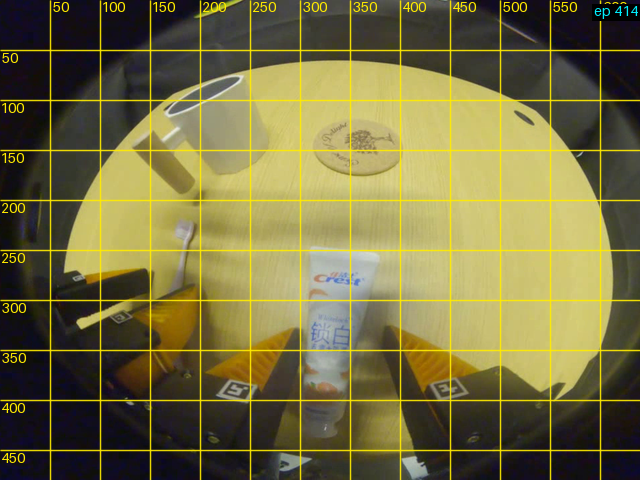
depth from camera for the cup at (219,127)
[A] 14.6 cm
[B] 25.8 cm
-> A
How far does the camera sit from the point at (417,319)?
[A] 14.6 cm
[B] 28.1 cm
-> A
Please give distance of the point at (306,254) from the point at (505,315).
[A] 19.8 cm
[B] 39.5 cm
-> A
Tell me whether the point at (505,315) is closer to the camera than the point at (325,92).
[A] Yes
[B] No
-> A
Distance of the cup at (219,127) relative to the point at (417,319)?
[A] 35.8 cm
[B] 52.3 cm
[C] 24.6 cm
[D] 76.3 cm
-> C
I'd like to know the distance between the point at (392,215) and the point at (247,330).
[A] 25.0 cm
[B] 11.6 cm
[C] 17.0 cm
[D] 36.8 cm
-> C
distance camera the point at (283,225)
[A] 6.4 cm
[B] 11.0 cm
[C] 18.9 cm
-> C
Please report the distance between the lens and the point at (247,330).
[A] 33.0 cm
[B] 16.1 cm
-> B
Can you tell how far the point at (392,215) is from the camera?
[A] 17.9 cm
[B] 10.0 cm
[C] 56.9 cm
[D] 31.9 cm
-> A
